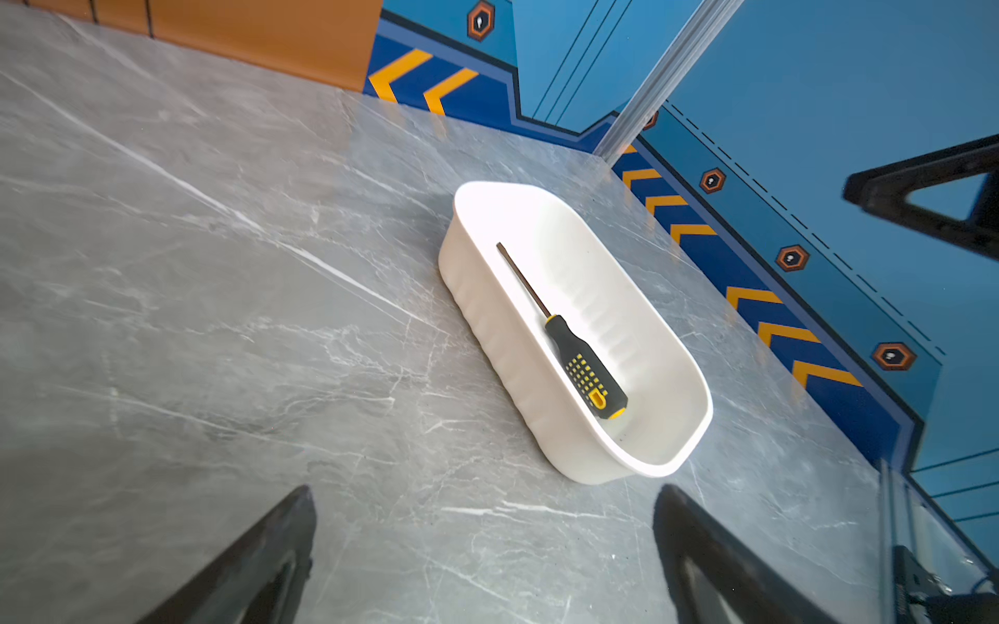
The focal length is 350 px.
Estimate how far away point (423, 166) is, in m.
0.395
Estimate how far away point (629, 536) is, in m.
0.248
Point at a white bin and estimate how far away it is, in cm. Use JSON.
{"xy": [584, 287], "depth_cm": 36.6}
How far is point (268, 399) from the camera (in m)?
0.185
